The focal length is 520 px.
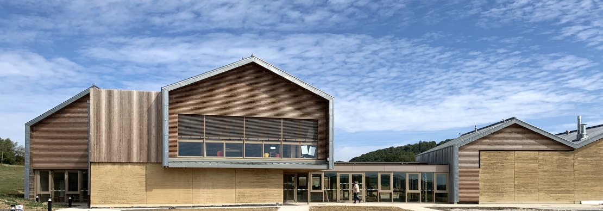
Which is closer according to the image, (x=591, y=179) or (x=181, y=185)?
(x=181, y=185)

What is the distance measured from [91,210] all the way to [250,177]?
7.53m

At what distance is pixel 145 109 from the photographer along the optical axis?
25.3 metres

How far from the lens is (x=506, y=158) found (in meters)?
30.5

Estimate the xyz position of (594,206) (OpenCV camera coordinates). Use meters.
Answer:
(16.18, 5.56, 28.97)

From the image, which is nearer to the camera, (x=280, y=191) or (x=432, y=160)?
(x=280, y=191)

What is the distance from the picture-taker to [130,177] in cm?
2503

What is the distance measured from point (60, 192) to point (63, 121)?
3.70 meters

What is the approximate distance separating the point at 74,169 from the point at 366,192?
52.6ft

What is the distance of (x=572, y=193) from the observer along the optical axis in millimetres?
30797

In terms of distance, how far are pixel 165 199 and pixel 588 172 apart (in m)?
24.2

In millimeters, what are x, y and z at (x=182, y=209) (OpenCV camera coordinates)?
(-5441, 4722, 23938)

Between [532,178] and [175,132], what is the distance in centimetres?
2046

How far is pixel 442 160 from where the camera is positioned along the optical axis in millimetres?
32219

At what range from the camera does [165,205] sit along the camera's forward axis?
25297mm

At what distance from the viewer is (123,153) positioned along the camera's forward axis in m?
25.0

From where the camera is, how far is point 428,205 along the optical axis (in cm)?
2922

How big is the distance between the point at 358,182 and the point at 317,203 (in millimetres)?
3010

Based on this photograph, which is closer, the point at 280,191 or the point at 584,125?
the point at 280,191

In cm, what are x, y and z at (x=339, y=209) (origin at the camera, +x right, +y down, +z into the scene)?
(179, 486, 2450)

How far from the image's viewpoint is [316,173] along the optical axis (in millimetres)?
29891
